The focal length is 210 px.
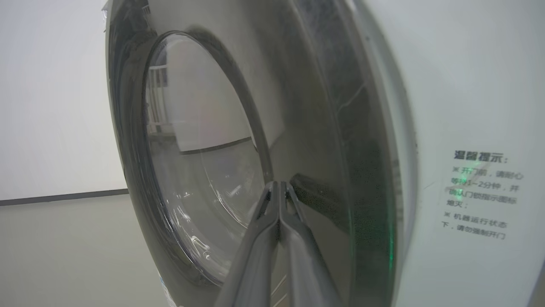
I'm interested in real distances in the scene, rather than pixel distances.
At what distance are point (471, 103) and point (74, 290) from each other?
925mm

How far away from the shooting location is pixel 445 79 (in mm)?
87

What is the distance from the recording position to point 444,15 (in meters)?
0.082

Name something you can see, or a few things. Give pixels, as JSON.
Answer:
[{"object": "round door", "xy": [340, 128]}]

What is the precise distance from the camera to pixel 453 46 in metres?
0.083

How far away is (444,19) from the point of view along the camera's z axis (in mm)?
83

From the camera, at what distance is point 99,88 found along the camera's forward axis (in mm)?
988

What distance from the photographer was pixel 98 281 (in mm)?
605

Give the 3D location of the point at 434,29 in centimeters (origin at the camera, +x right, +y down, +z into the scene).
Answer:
(7.0, -5.3, 8.5)

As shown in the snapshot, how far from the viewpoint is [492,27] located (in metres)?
0.074

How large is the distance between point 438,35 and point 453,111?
0.108ft

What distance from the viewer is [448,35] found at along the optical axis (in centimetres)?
8.3

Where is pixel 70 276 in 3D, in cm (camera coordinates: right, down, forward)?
(-63.7, 38.7, 61.8)
